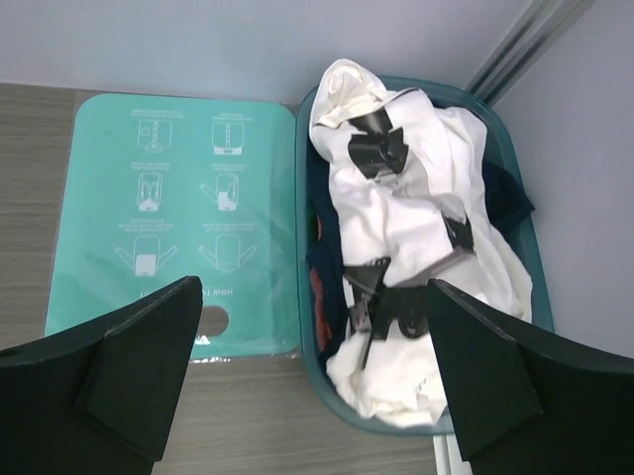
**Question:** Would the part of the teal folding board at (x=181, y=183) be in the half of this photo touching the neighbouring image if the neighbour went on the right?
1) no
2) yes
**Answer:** 1

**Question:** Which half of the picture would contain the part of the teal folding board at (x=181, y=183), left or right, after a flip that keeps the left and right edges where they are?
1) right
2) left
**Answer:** 2

